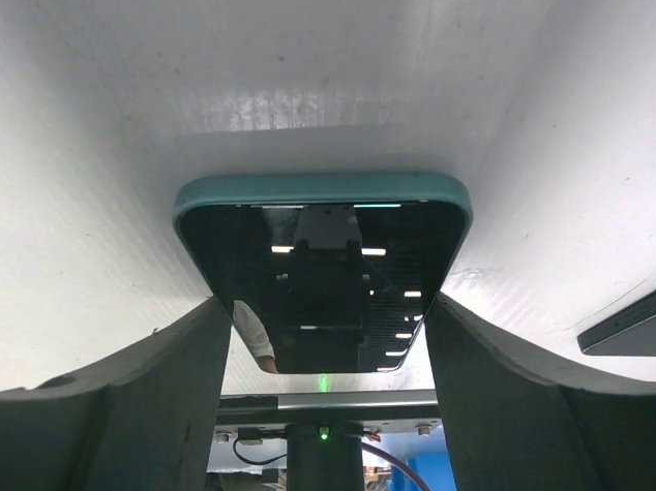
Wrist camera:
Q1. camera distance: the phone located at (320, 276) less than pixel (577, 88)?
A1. No

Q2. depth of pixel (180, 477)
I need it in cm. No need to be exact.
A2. It's about 10 cm away.

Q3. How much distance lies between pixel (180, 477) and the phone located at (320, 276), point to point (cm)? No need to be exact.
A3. It comes to 6 cm.

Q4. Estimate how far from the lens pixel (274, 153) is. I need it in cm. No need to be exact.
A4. 9 cm.

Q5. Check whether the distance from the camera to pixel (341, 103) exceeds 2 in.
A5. Yes

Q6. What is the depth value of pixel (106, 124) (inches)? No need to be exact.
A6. Somewhere near 3 in.

